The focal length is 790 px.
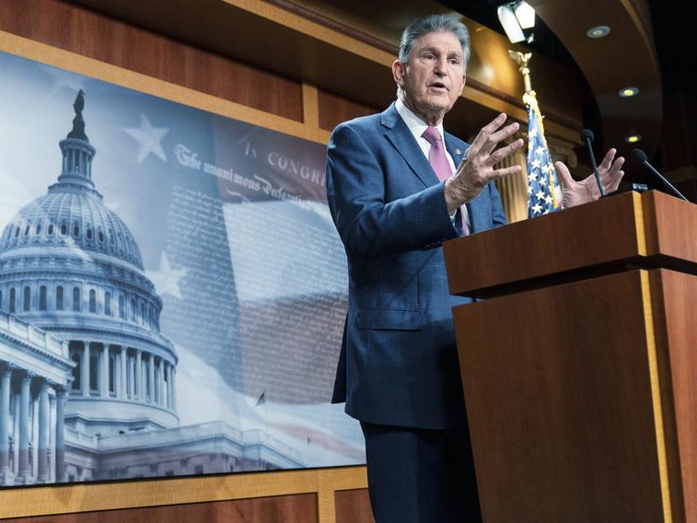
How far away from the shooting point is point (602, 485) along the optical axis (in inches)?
40.4

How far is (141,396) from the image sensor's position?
3.05m

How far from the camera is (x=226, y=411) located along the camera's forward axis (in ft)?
10.8

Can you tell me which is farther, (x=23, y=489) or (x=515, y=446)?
(x=23, y=489)

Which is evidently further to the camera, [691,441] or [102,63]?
[102,63]

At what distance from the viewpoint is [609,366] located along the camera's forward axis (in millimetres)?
1024

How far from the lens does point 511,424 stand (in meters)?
1.14

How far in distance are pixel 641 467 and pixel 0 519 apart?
7.45ft

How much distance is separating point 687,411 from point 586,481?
162 millimetres

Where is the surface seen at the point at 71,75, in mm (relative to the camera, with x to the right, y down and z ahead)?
(-1086, -728, 3111)

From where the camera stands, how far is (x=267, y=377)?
11.4 ft

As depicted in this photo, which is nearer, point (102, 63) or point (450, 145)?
point (450, 145)

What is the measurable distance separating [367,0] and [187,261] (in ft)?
5.52

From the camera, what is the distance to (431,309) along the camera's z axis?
1.38 m

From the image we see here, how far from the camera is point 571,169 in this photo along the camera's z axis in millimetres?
5852

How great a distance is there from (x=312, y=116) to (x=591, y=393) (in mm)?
3134

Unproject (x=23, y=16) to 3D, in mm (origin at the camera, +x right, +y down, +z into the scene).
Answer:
(-1262, -953, 3086)

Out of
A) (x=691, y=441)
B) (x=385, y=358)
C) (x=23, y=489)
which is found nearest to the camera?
(x=691, y=441)

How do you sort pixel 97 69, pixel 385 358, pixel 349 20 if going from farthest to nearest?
1. pixel 349 20
2. pixel 97 69
3. pixel 385 358

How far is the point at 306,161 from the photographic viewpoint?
387 centimetres

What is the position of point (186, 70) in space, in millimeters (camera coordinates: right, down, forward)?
(-735, -867, 3591)

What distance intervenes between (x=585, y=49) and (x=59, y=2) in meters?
2.80

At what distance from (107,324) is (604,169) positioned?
206 cm
